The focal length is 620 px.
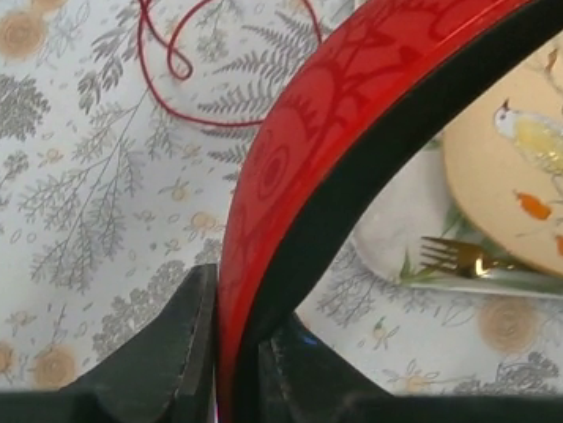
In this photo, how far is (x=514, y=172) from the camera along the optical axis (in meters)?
0.438

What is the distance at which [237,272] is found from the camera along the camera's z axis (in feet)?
0.352

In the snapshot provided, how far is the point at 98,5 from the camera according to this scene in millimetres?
465

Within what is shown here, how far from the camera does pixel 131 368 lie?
0.086 meters

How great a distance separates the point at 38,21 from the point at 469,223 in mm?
350

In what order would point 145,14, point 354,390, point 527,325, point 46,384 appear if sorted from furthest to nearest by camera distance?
point 145,14
point 527,325
point 46,384
point 354,390

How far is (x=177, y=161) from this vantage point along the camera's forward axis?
1.451 feet

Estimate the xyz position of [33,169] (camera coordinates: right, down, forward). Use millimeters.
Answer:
(-179, -30, 435)

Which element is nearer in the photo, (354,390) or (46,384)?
(354,390)

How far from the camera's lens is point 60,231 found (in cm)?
42.7

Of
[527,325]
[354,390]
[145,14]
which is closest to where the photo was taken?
[354,390]

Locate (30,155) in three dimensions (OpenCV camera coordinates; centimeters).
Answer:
(-18.2, -4.1, 43.7)

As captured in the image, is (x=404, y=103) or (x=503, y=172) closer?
(x=404, y=103)

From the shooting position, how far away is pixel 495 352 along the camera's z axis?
1.400ft

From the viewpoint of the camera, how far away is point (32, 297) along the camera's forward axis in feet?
1.364

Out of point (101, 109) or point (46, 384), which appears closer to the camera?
point (46, 384)

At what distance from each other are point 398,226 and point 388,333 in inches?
2.90

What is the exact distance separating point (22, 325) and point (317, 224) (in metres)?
0.370

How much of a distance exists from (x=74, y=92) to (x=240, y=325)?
1.279 ft

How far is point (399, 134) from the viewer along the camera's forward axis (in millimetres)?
94

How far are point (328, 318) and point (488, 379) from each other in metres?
0.114

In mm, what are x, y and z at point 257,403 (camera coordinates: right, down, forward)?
(-4, 34, 110)

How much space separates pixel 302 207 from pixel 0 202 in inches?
15.34
